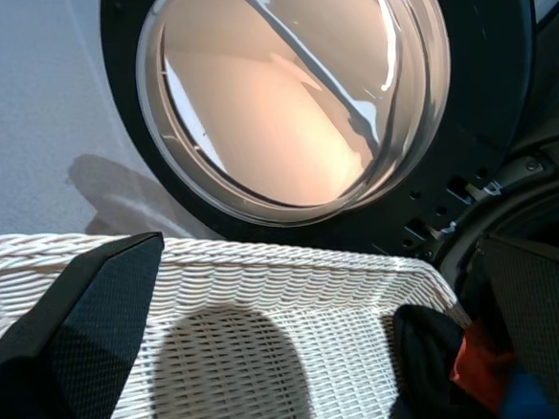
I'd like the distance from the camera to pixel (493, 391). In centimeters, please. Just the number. 33.2
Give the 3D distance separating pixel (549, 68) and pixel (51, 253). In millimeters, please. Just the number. 417
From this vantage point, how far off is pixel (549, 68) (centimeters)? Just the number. 33.6
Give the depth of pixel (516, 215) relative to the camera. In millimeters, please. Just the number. 382
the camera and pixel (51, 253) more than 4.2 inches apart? yes
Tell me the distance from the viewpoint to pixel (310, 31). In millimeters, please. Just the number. 317
